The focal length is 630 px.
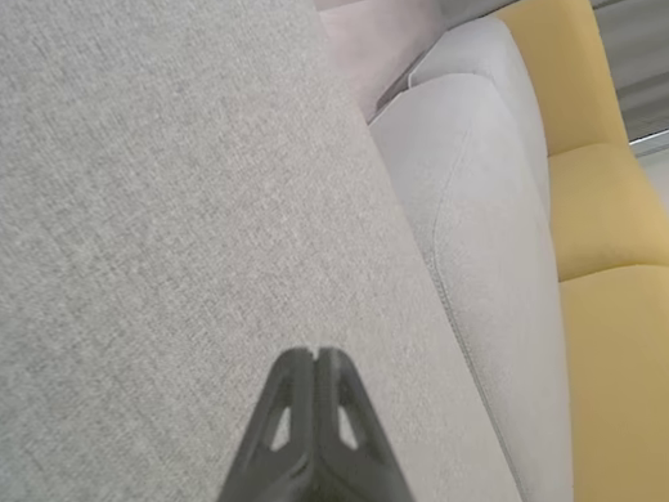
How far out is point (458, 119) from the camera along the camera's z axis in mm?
1130

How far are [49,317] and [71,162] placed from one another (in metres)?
0.042

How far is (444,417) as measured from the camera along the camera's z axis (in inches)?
13.40

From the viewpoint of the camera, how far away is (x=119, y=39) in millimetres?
189

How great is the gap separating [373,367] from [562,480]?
66.6 cm

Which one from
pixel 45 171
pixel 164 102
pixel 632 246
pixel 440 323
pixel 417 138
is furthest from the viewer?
pixel 632 246

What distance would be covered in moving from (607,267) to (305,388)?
1792 millimetres

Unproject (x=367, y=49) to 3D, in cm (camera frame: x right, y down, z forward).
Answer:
(9.5, -59.3, 194.0)

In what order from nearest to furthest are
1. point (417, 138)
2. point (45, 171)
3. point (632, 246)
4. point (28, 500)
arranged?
1. point (28, 500)
2. point (45, 171)
3. point (417, 138)
4. point (632, 246)

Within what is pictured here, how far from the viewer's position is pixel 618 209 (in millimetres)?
1990

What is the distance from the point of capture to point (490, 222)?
843 mm

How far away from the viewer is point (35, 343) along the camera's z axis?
134 mm

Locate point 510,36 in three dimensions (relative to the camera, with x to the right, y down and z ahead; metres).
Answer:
(0.669, -0.815, 2.523)

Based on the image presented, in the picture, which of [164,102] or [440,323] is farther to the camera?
[440,323]

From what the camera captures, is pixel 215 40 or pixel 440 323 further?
pixel 440 323

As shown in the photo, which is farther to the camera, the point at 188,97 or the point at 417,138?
the point at 417,138

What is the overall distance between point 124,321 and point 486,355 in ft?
1.876

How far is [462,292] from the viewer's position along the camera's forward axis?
664 millimetres

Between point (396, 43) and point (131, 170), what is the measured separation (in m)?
2.273

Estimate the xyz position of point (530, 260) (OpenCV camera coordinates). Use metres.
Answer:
(0.315, 0.017, 1.029)

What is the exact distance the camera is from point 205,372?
0.177 metres

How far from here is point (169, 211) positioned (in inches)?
7.30

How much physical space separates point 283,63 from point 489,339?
47.1 cm
